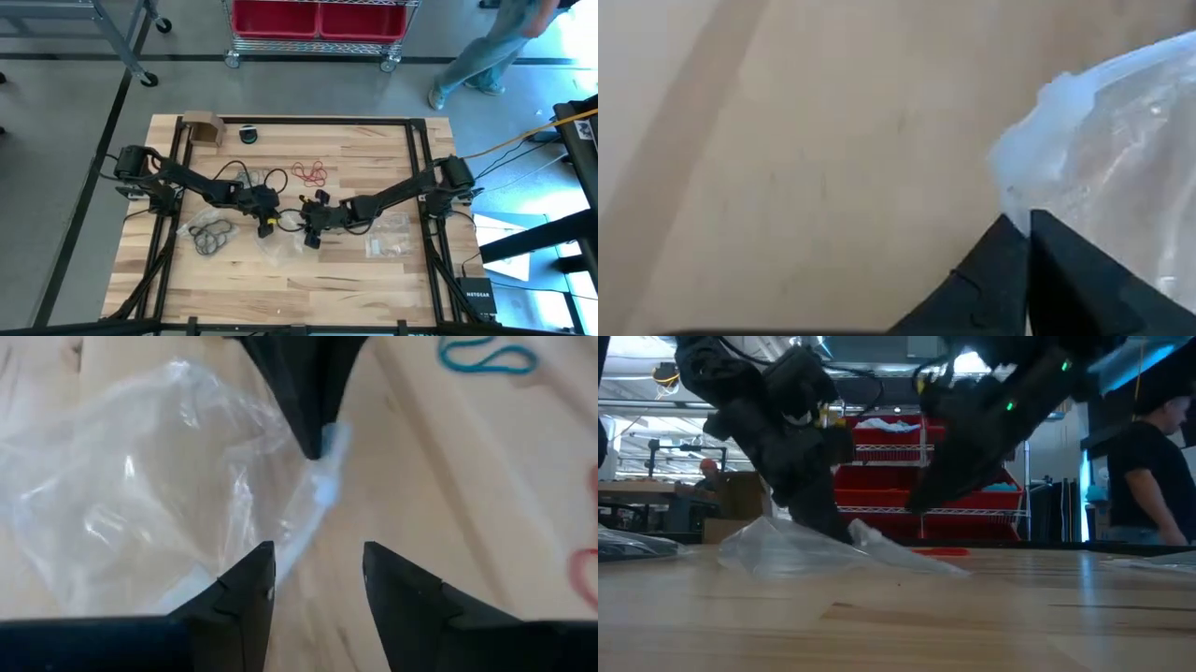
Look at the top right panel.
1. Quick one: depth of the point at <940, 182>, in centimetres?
approx. 12 centimetres
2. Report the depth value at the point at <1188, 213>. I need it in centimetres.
approx. 13 centimetres
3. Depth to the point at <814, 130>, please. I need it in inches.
approx. 5 inches
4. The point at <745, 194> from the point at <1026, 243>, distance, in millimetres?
approx. 63 millimetres
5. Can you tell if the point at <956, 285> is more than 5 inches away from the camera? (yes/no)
no
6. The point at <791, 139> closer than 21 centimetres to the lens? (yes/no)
yes
